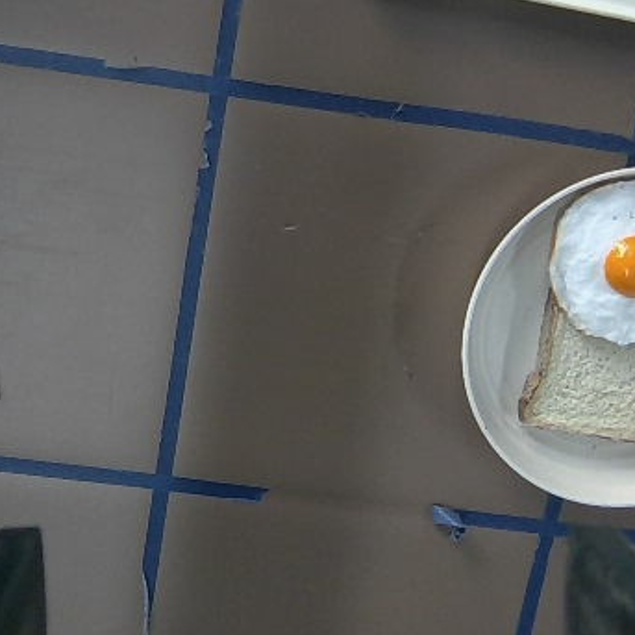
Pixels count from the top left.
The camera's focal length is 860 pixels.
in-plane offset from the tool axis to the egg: 8.0 in to the right, 0.6 in up.
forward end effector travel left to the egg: 12.1 in.
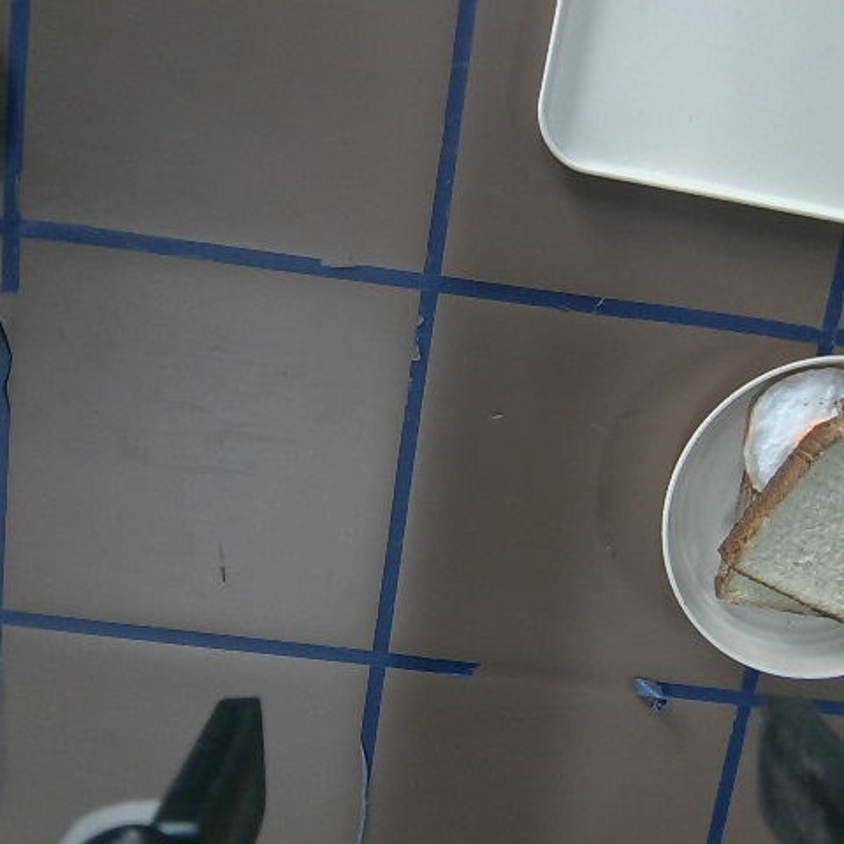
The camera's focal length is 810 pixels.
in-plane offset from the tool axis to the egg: 7.7 in to the right, 1.5 in up.
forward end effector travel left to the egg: 12.4 in.
